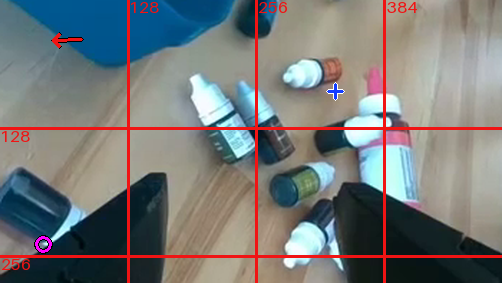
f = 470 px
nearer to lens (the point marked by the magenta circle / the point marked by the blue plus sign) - The point marked by the magenta circle.
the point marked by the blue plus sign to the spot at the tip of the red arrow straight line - 8.1in.
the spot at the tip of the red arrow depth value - 8.0in.
